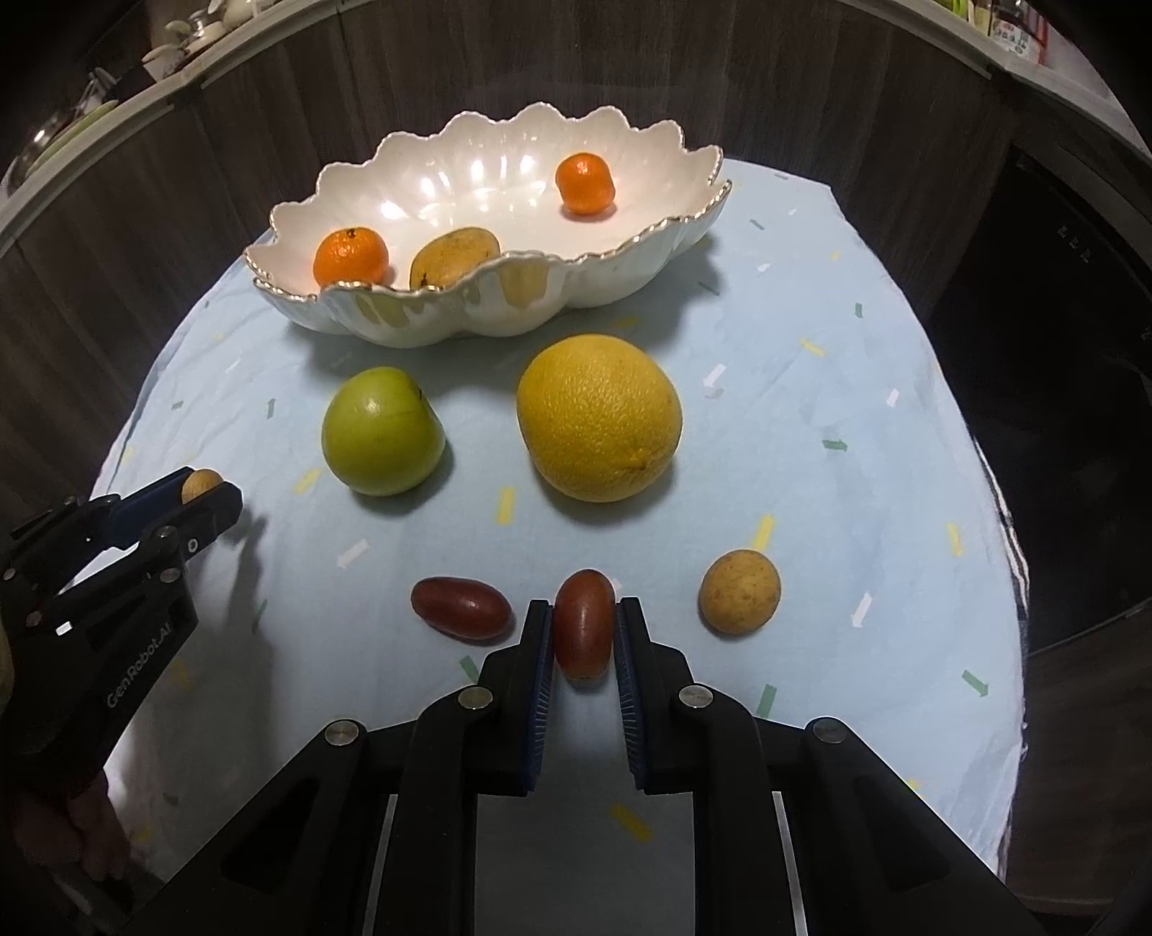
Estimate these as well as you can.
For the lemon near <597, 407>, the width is 0.050 m.
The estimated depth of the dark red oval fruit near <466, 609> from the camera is 0.132 m.
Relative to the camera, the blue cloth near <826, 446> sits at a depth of 0.172 m.
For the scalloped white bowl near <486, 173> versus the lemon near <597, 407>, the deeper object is the scalloped white bowl.
